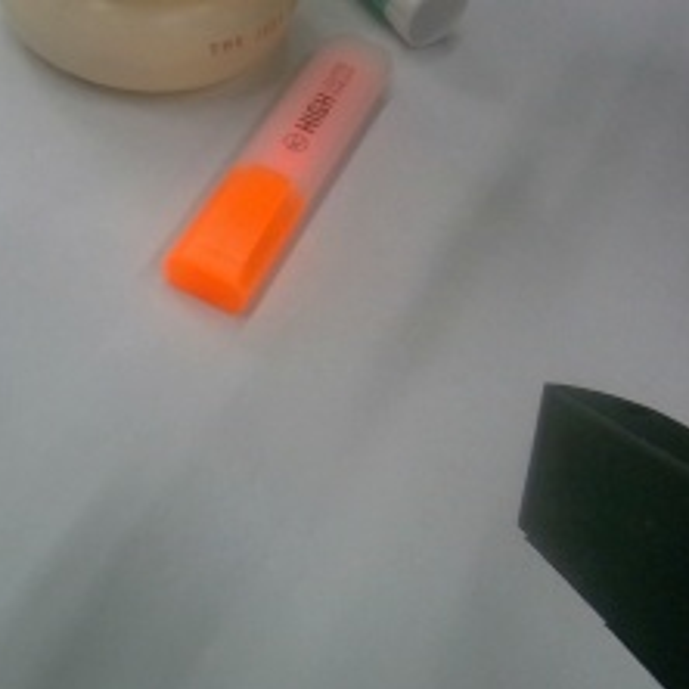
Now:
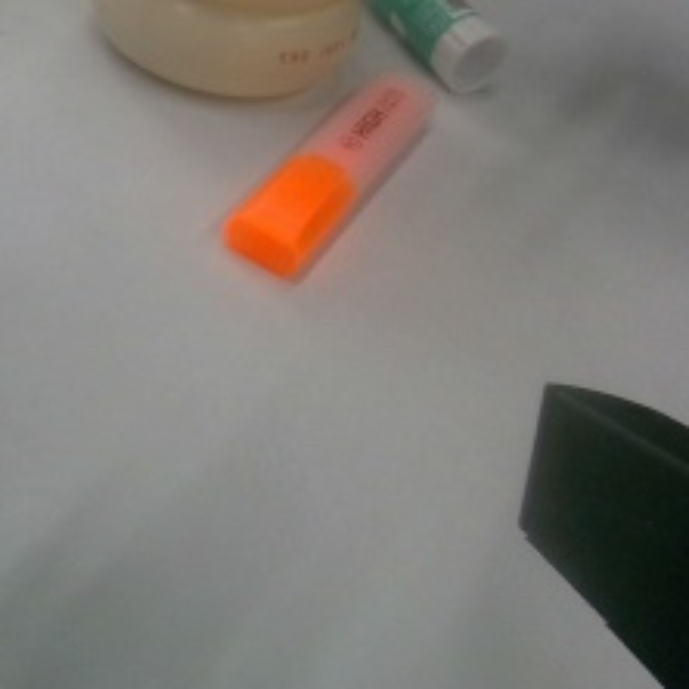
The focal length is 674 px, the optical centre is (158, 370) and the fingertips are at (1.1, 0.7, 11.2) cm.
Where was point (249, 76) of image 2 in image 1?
[180, 70]
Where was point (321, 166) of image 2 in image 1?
[264, 177]
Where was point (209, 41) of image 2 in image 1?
[130, 41]
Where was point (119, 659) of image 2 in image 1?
out of view
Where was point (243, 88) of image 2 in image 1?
[175, 83]
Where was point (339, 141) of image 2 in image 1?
[283, 142]
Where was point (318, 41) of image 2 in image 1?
[252, 22]
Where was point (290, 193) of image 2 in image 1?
[230, 219]
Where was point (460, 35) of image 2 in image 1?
out of view
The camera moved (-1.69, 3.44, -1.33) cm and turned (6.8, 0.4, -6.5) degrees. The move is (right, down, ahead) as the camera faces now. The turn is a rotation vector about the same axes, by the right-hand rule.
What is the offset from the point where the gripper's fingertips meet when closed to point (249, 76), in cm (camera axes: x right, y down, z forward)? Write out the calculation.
In image 1: (180, 70)
Lens distortion: small
Corrected for the turn = (180, 70) rotated by (-6.8, -0.4, 6.5) degrees = (202, 165)
Parallax in y = 165 - 76 = 89 px
Pixels from centre = 165 - 370 = -205 px
Depth = (focal length * move down - pixels from centre * move ahead) / parallax = (674 * 3.44 - (-205) * (-1.33)) / 89 = (2318.56 - 272.65) / 89 = 2045.91 / 89 = 23.0 cm
Right of the camera = (x - centre x) * depth / focal length = (249 - 158) * 23.0 / 674 = 3.1 cm
Down from the camera = (y - centre y) * depth / focal length = (76 - 370) * 23.0 / 674 = -10.0 cm
Offset = (right, down, depth) - fingertips = (3.1, -10.0, 23.0) - (1.1, 0.7, 11.2) = (2.0, -10.7, 11.8) cm
Between the fingers? no
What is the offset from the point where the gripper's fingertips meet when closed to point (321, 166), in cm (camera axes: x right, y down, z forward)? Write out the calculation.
In image 1: (264, 177)
Lens distortion: small
Corrected for the turn = (264, 177) rotated by (-6.8, -0.4, 6.5) degrees = (273, 274)
Parallax in y = 274 - 166 = 108 px
Pixels from centre = 274 - 370 = -96 px
Depth = (focal length * move down - pixels from centre * move ahead) / parallax = (674 * 3.44 - (-96) * (-1.33)) / 108 = (2318.56 - 127.68) / 108 = 2190.88 / 108 = 20.3 cm
Right of the camera = (x - centre x) * depth / focal length = (321 - 158) * 20.3 / 674 = 4.9 cm
Down from the camera = (y - centre y) * depth / focal length = (166 - 370) * 20.3 / 674 = -6.1 cm
Offset = (right, down, depth) - fingertips = (4.9, -6.1, 20.3) - (1.1, 0.7, 11.2) = (3.8, -6.8, 9.1) cm
Between the fingers? no
